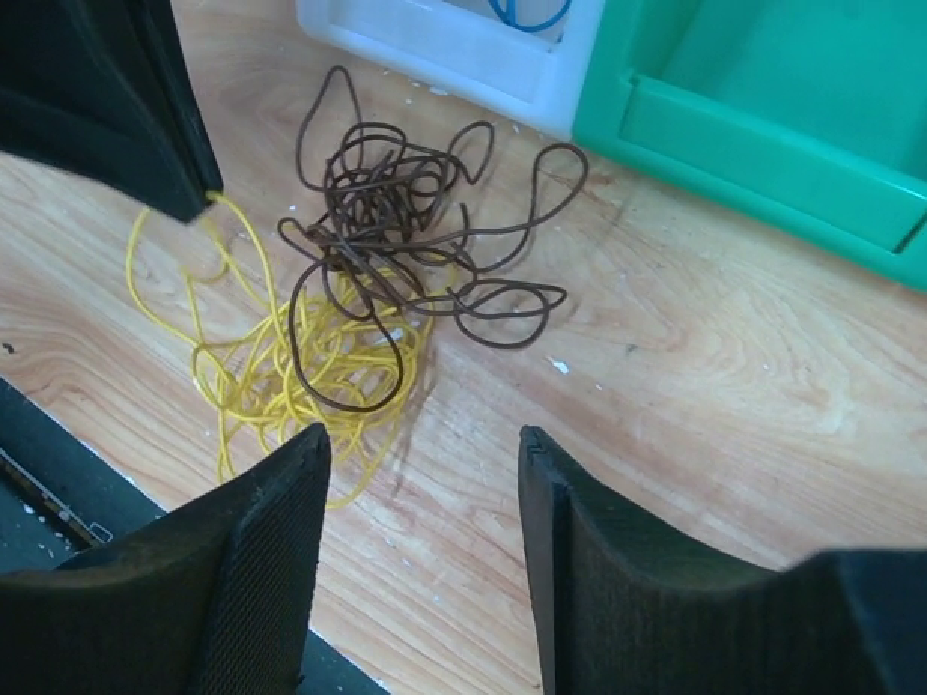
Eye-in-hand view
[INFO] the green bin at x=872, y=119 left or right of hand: Right
